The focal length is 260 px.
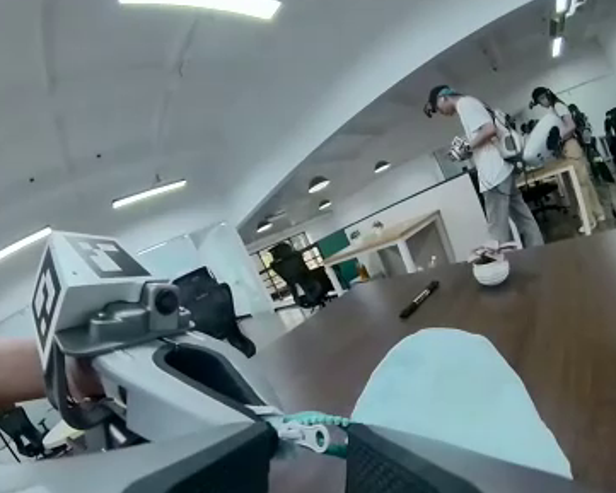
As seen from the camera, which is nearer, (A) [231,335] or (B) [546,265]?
(B) [546,265]

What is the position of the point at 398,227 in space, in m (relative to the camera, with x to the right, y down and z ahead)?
(0.883, -0.200, 2.471)

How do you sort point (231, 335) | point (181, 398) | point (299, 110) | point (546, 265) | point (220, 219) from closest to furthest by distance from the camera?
point (181, 398) → point (546, 265) → point (231, 335) → point (299, 110) → point (220, 219)

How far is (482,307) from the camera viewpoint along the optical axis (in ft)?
1.11

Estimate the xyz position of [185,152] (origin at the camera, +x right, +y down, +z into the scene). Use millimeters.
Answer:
(-1967, -1573, 3961)

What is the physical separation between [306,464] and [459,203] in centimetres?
273.7

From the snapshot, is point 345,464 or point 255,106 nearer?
point 345,464

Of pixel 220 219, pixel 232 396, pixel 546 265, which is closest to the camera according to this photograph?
pixel 232 396

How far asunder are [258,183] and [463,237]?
341.2 centimetres

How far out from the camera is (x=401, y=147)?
14.804 ft

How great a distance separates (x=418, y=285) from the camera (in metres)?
0.58

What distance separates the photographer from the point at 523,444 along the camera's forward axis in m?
0.11

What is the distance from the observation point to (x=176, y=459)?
0.177 ft

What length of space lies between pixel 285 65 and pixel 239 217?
2.90m

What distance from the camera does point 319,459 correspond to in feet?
0.65

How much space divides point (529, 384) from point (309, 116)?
371.2 cm

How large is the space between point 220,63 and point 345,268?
298.4 centimetres

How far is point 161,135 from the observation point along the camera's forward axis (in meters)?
3.36

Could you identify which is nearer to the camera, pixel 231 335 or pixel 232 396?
pixel 232 396

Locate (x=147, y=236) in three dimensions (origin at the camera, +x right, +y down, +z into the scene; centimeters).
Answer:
(-291.2, -27.3, 431.2)

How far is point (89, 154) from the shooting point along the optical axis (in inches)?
112.21

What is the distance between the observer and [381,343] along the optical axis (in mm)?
390

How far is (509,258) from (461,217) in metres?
2.26
